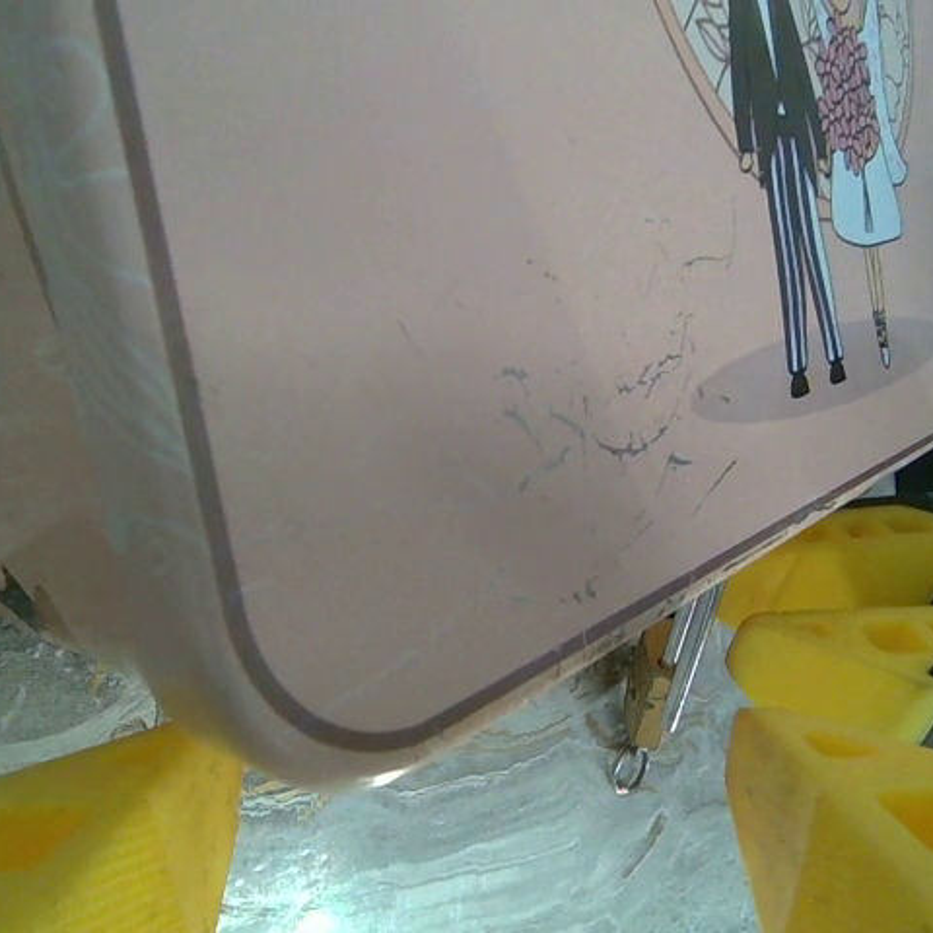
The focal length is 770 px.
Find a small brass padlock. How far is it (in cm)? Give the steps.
Pixel: (648, 677)
Endpoints: (629, 673), (689, 694)
Size in pixels = sqrt((689 - 629)^2 + (694 - 673)^2) = 64 px
Real size: about 1.7 cm
Distance from the camera = focal length * real size / size in pixels = 770 * 1.7 / 64 = 20.5 cm
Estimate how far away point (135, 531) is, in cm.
5.2
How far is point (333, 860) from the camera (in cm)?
15.2
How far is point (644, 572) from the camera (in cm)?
8.4
